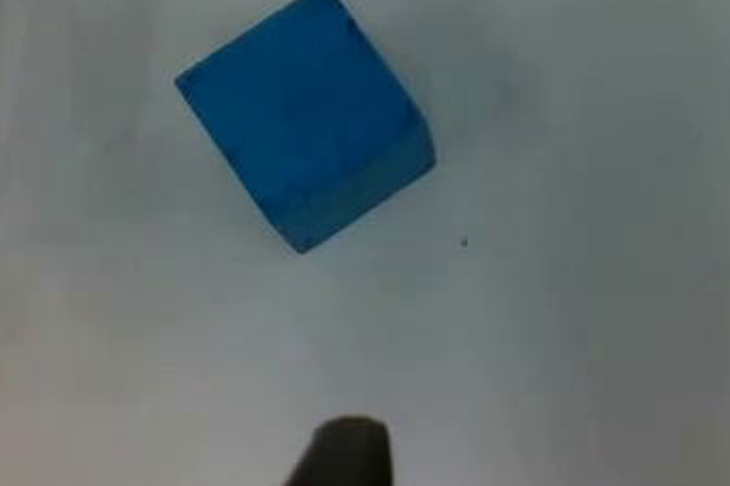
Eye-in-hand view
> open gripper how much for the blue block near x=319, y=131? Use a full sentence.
The width of the blue block near x=319, y=131 is 4.7 cm.
